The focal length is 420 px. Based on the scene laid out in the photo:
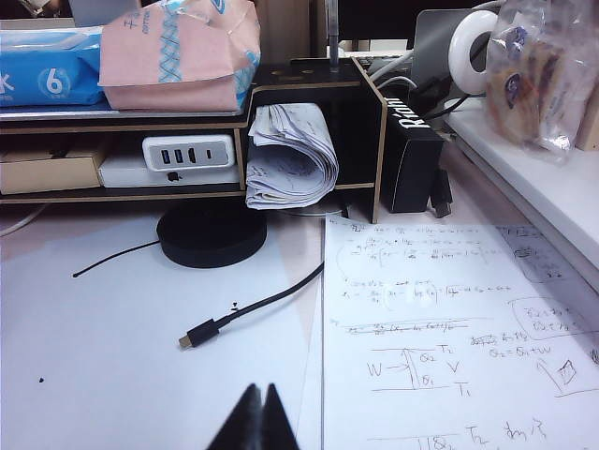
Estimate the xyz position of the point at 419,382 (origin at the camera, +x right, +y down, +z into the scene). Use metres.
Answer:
(0.071, 0.098, 0.264)

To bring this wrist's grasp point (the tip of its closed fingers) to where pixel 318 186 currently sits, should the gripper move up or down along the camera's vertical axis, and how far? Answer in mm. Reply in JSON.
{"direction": "up", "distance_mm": 69}

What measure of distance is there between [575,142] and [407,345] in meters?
0.292

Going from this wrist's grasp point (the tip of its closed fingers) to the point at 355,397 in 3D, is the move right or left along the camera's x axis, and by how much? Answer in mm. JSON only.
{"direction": "right", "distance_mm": 39}

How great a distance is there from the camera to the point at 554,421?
240 mm

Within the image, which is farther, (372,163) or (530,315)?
(372,163)

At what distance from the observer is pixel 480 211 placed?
1.449 feet

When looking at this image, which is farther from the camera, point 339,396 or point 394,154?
point 394,154

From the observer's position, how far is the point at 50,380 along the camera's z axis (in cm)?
26.9

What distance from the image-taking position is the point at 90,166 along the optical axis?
38.7 centimetres

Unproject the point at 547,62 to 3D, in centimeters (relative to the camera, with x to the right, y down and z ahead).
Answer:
(22.3, -14.8, 39.3)

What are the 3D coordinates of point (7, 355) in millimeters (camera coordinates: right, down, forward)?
(-200, 89, 286)

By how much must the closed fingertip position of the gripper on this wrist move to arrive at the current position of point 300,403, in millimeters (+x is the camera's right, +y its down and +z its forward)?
(7, 69, 157)

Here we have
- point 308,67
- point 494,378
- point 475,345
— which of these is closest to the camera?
point 494,378

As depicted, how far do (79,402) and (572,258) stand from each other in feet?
1.243

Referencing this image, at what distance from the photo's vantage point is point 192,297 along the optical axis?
1.092 ft

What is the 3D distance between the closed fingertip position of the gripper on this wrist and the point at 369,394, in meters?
0.180

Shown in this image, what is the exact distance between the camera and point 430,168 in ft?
1.352

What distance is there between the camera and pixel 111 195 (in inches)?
15.49

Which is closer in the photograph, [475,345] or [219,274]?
[475,345]

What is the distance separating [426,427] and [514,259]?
19.3 centimetres

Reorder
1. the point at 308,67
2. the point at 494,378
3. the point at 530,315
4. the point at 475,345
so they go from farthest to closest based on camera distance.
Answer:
the point at 308,67
the point at 530,315
the point at 475,345
the point at 494,378

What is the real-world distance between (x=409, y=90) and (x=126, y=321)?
0.463 meters

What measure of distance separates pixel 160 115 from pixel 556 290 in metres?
0.348

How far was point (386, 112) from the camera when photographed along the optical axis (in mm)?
364

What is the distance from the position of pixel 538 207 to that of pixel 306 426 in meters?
0.257

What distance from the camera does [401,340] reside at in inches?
11.52
